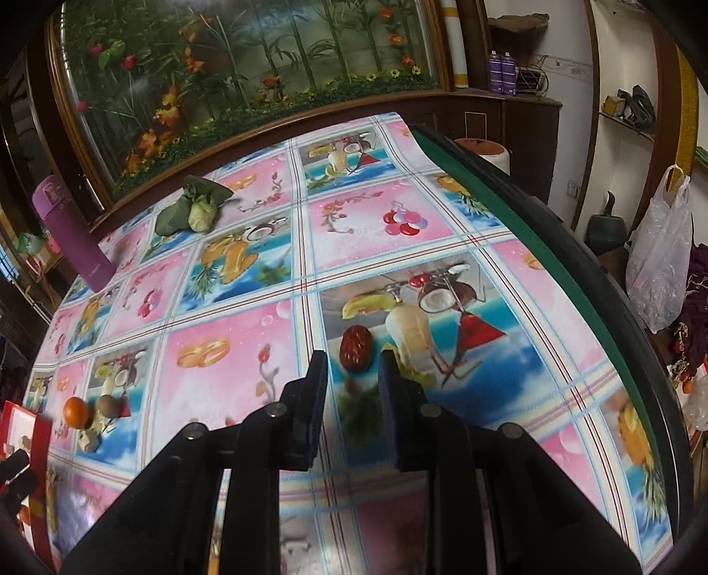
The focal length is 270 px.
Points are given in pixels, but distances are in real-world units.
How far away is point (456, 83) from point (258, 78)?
3.060 ft

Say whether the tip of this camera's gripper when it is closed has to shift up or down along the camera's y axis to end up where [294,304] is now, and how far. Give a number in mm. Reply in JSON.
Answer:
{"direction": "up", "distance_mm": 27}

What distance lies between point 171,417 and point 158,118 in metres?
1.312

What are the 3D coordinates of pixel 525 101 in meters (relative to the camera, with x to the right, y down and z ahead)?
(0.784, -0.856, 0.803)

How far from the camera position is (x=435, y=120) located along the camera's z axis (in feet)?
3.278

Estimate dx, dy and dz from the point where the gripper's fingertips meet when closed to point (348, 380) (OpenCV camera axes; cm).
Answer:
(-0.3, 1.5, 2.5)

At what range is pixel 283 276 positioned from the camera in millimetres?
229

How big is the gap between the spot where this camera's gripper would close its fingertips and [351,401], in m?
0.030

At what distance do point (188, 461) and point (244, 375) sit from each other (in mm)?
123

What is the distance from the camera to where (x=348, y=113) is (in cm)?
95.8

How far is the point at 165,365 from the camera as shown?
18.7 cm

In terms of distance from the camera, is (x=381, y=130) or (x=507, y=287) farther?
(x=381, y=130)

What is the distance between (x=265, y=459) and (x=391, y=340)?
0.120 metres

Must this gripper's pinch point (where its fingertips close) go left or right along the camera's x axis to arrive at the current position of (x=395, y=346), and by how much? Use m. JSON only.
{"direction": "right", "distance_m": 0.026}

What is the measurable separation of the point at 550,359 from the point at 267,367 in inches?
7.12

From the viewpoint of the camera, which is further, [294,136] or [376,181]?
[294,136]

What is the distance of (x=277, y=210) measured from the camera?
0.318 meters

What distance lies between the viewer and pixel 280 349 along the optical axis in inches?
7.02

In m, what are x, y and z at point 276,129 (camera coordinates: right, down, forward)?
(-0.309, -0.676, 0.959)

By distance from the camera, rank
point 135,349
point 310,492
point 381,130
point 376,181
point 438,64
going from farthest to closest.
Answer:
point 438,64, point 381,130, point 376,181, point 135,349, point 310,492

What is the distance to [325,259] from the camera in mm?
234

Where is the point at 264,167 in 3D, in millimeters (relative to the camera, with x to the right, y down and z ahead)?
(-136, -196, 384)

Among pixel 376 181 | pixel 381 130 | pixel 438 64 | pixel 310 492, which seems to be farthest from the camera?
pixel 438 64

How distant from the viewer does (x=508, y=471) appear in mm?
46

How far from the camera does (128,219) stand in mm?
1060

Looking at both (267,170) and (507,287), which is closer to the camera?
(507,287)

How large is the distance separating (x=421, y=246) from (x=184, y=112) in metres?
1.276
